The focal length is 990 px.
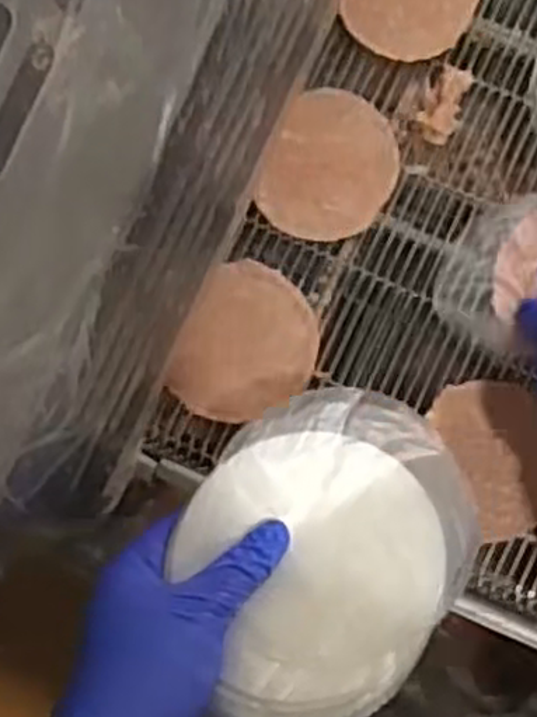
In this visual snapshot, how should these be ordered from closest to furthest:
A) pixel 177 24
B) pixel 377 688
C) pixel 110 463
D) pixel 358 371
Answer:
pixel 177 24
pixel 377 688
pixel 110 463
pixel 358 371

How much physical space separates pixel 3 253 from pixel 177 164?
0.295 feet

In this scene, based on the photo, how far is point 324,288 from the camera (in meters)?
0.560

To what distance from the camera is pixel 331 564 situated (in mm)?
452

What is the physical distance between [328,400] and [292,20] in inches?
6.85

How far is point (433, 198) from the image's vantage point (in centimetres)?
56.2

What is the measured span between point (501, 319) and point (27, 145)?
0.976 feet

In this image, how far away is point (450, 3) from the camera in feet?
1.882

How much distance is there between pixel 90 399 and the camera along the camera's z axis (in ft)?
1.366

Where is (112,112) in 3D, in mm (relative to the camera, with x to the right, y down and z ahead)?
(-53, -85, 358)

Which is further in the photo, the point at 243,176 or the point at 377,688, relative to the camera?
the point at 243,176

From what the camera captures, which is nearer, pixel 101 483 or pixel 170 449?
pixel 101 483

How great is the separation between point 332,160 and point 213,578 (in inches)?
9.71

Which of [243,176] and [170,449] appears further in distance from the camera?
[170,449]

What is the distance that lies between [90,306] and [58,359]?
2.4 centimetres

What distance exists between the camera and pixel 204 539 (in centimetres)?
45.3

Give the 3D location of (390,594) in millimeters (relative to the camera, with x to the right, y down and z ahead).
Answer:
(55, 105, 437)

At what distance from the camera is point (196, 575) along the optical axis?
17.51 inches

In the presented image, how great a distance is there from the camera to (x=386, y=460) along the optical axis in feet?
1.506

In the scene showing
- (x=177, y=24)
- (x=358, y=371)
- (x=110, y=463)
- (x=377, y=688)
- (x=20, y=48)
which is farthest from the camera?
(x=358, y=371)

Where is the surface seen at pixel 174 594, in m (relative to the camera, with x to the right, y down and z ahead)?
(-0.041, 0.104, 0.439)

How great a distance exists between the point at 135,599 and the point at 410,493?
0.430 feet

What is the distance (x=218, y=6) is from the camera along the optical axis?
0.381 m
